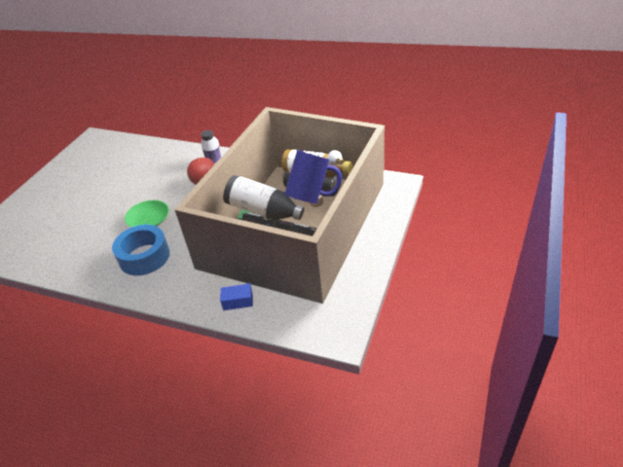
Q: Does the mug at pixel (310, 177) lie beyond 6 ft of the camera? Yes or no?
A: no
Q: What's the depth of the bottle at pixel (210, 146) in this frame in feet?
A: The picture puts the bottle at pixel (210, 146) at a depth of 4.6 ft.
Q: Kindly provide the distance between the mug at pixel (310, 177) and the spot at pixel (158, 255). Give it in feet.
A: Between the mug at pixel (310, 177) and the spot at pixel (158, 255), the distance is 1.2 ft.
Q: Depth reading at the spot at pixel (158, 255) in feet?
A: The picture puts the spot at pixel (158, 255) at a depth of 3.8 ft.
